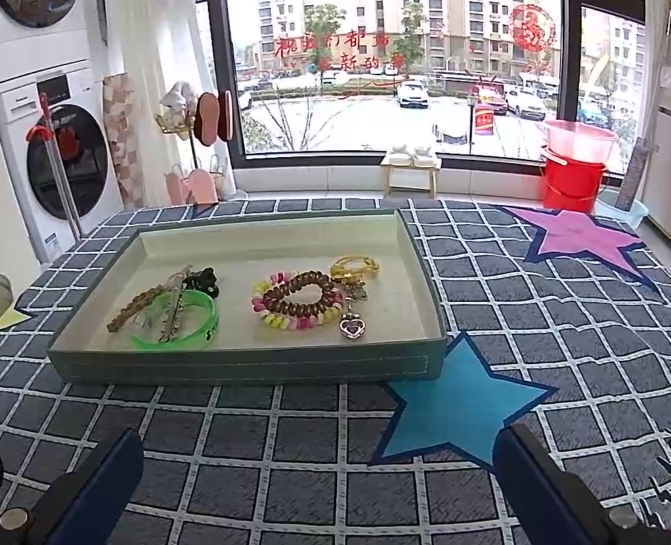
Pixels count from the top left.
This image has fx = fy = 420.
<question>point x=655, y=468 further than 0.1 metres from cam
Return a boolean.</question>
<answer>true</answer>
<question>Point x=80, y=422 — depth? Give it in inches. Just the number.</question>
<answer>9.3</answer>
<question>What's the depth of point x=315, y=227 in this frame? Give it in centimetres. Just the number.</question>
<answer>42.8</answer>
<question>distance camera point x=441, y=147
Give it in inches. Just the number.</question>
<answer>80.5</answer>
